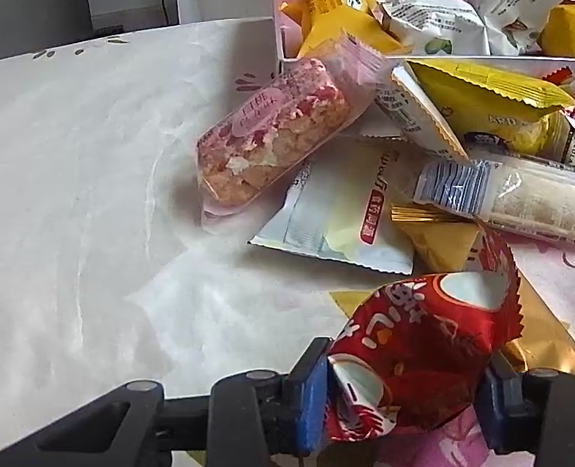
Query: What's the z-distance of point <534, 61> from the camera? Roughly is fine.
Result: 24 centimetres.
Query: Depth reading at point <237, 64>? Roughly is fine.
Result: 35 centimetres.
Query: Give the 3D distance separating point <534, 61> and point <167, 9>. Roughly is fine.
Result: 106 centimetres.
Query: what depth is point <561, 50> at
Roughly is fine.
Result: 30 centimetres.
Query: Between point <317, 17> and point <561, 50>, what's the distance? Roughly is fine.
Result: 16 centimetres.
